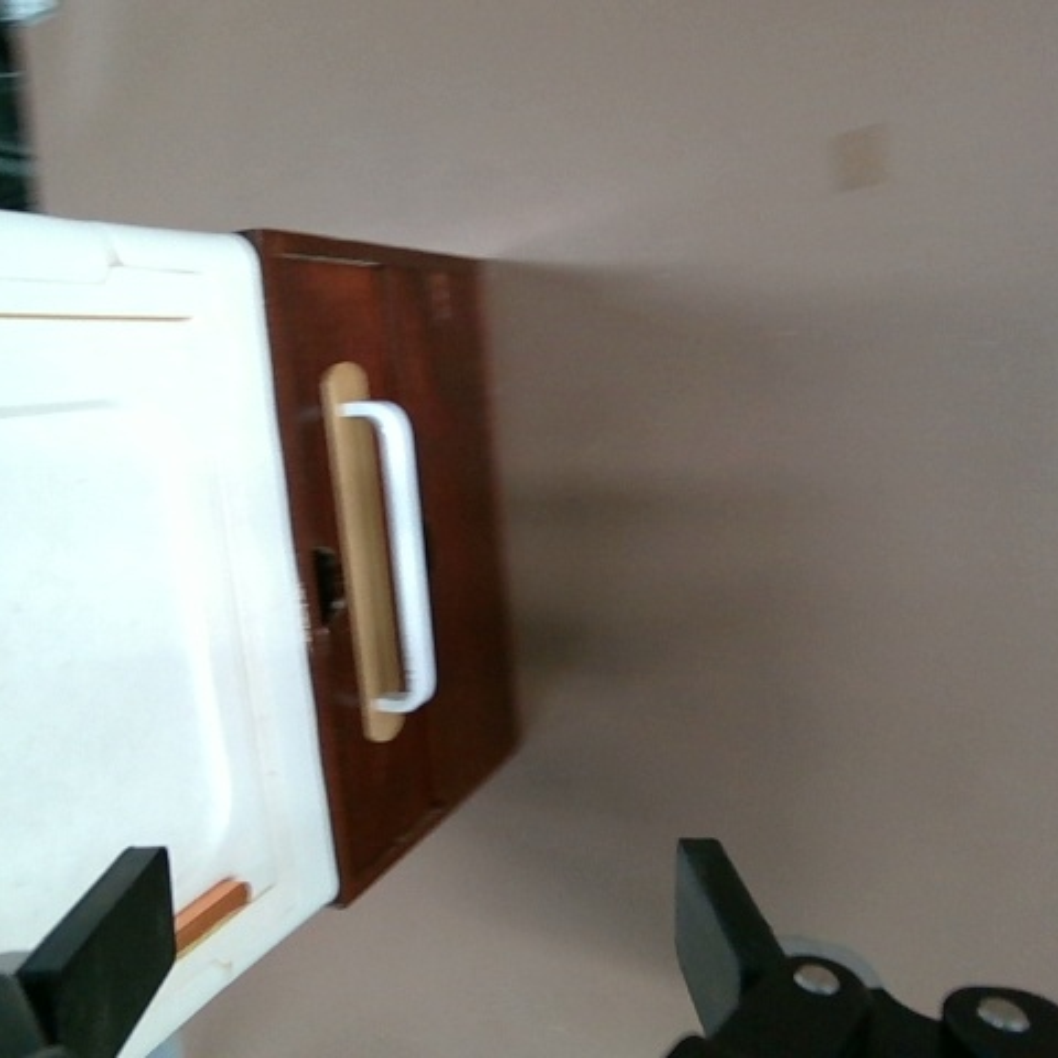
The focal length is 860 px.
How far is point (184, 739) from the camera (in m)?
0.365
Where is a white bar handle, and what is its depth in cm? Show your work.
Position in the image: (391, 419)
Endpoints: (374, 401), (411, 711)
Span in pixels = sqrt((411 - 374)^2 + (711 - 401)^2) = 312 px
Physical span ≈ 16.7 cm
Depth = focal length * physical span / span in pixels = 860 * 16.7 / 312 = 46.0 cm
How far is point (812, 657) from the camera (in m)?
0.505
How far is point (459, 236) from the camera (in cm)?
55.3
